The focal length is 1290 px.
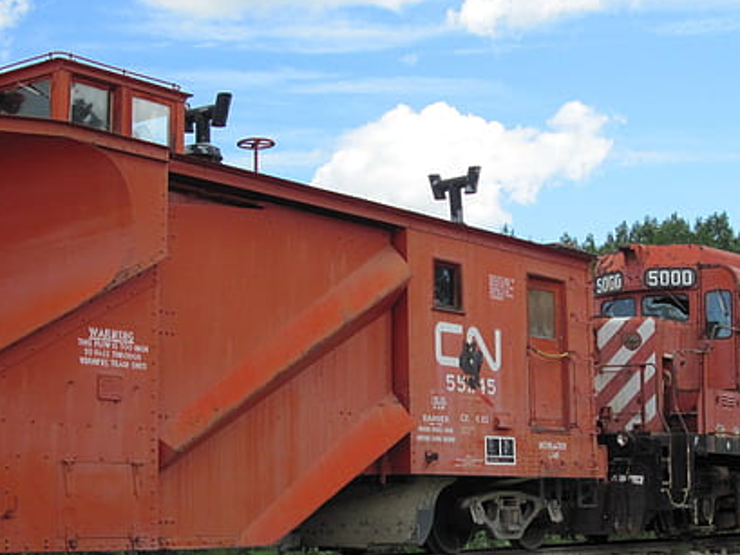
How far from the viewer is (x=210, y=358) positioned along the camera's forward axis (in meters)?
10.1

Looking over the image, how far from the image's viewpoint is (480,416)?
12526 mm

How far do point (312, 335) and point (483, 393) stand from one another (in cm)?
248

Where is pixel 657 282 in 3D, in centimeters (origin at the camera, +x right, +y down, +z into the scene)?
(394, 7, 1741)

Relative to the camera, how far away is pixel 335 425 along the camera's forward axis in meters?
11.2

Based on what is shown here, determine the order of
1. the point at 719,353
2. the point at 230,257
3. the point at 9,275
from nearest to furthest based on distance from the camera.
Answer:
the point at 9,275 → the point at 230,257 → the point at 719,353

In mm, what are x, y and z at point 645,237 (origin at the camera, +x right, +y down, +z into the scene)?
(13684, -2002, 63482)

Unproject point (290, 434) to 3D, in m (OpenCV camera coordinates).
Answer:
(-0.66, 1.31, 10.75)

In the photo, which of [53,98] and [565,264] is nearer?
[53,98]

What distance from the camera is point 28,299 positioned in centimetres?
879

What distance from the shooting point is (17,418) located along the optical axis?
8.77 metres

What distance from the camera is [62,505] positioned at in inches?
352

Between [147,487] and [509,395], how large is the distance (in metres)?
4.67

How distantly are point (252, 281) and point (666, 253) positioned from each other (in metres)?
8.68

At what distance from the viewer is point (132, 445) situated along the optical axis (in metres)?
9.35

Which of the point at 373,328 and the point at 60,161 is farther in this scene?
the point at 373,328

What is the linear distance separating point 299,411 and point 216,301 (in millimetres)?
1282

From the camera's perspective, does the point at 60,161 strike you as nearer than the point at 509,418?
Yes

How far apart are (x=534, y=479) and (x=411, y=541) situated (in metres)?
2.13

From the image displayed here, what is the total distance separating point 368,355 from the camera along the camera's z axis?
458 inches

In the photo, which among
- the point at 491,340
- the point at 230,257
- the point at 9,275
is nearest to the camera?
the point at 9,275

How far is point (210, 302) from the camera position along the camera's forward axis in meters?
10.2

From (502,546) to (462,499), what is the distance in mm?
2061
